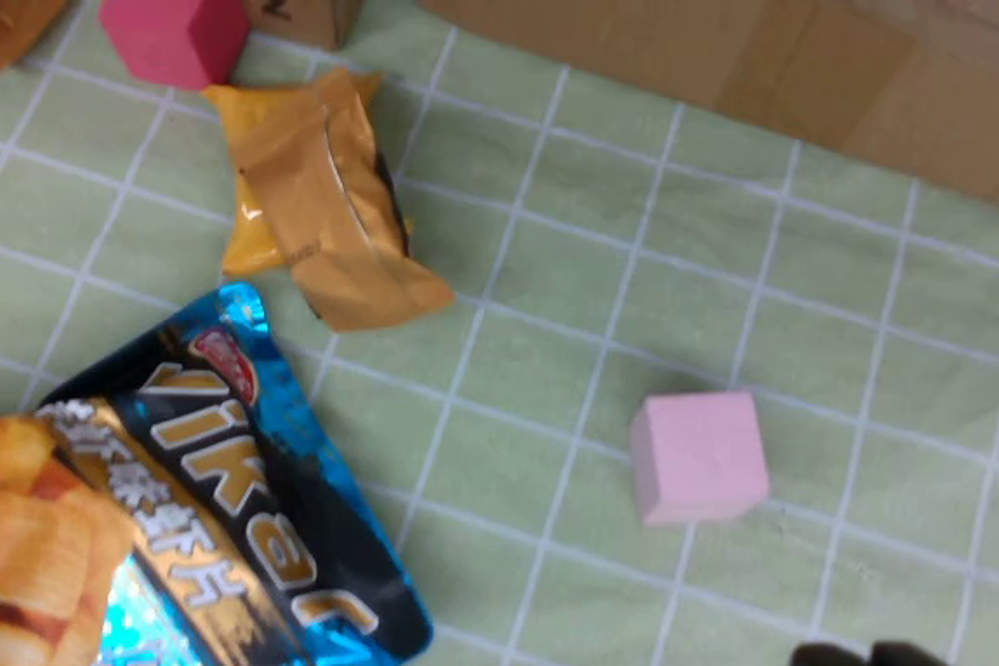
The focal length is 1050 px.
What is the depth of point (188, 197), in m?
0.41
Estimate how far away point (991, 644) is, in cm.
37.4
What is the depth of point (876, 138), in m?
0.41
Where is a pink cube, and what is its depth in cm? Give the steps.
Pixel: (697, 456)
Edges: (631, 461), (765, 453)
Apparent size = √((765 - 631)² + (461 - 453)²) = 134 px
Real size ≈ 4.7 cm
Distance from the camera = focal length × real size / apparent size = 1050 × 4.7 / 134 = 36.8 cm
